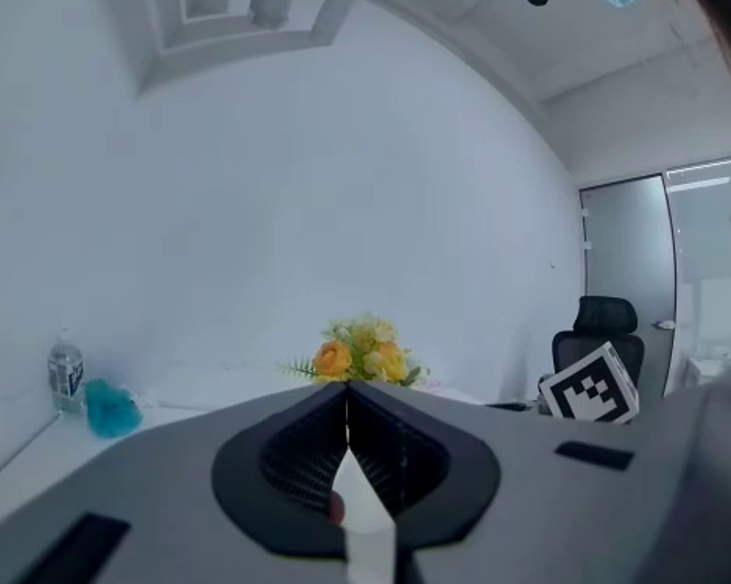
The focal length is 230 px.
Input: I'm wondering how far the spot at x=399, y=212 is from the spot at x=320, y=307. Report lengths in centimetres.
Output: 41.2 centimetres
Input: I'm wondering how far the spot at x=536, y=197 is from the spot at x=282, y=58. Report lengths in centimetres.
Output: 168.8 centimetres
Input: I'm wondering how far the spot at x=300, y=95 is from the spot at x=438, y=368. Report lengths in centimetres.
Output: 107.9 centimetres
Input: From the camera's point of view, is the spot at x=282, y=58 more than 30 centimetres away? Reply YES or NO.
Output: YES
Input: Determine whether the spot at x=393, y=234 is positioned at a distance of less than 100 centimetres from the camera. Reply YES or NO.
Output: YES
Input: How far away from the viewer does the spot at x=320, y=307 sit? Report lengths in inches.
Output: Roughly 25.4 inches.
